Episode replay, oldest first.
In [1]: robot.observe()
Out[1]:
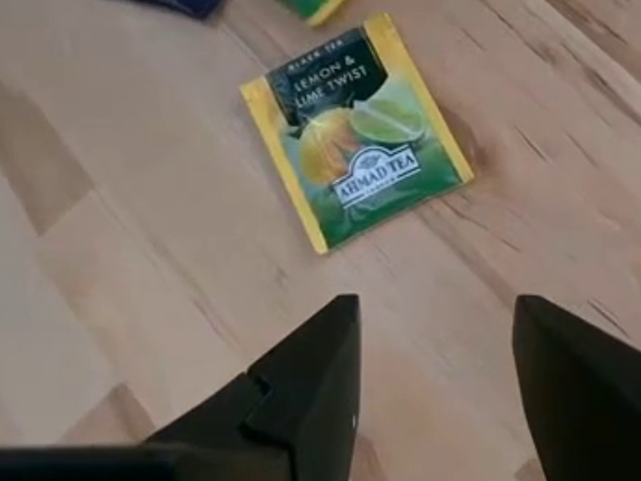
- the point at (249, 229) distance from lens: 238 mm
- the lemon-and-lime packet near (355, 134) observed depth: 229 mm
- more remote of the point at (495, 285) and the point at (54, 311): the point at (54, 311)
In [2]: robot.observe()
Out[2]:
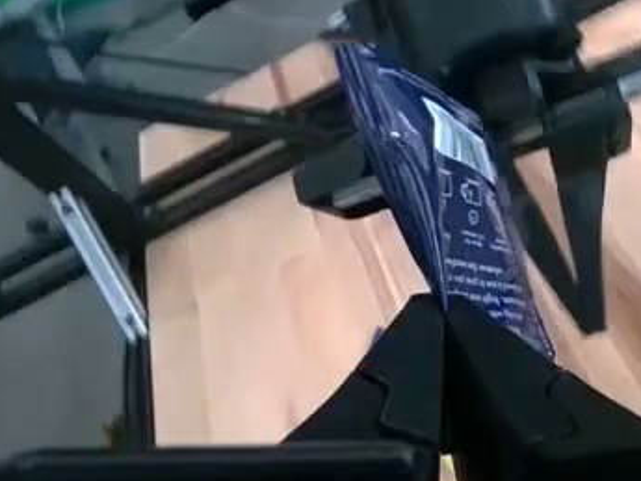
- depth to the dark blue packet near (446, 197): 115 mm
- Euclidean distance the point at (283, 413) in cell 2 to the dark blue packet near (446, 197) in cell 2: 396 mm
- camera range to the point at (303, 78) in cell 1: 238 mm
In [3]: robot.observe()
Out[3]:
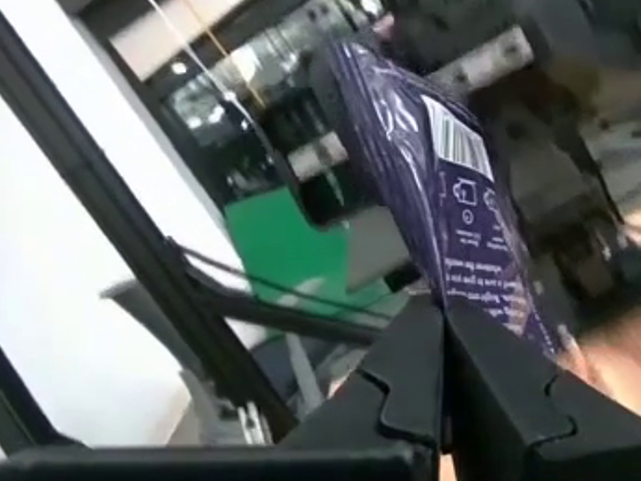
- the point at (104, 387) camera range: 2864 mm
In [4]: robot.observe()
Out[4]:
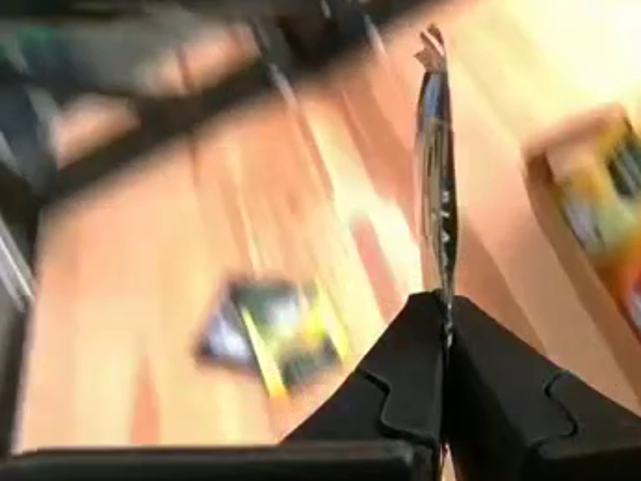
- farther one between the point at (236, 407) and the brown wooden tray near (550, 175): the point at (236, 407)
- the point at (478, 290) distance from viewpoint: 402 mm
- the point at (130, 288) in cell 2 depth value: 603 mm
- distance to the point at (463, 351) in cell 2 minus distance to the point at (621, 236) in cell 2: -347 mm
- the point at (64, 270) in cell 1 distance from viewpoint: 254 mm
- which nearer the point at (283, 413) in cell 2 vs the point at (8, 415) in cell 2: the point at (283, 413) in cell 2
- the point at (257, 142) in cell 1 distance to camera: 243 mm
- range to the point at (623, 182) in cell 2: 449 mm
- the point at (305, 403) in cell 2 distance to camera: 476 mm
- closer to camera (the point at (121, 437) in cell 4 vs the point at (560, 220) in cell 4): the point at (560, 220) in cell 4
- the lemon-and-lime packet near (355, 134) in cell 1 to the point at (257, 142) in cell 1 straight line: 41 mm
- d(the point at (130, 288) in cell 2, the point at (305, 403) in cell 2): 226 mm
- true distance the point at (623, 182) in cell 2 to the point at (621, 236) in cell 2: 49 mm
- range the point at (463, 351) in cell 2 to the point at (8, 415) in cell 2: 1981 mm
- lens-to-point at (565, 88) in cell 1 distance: 217 mm
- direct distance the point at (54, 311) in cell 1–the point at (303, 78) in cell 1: 135 mm
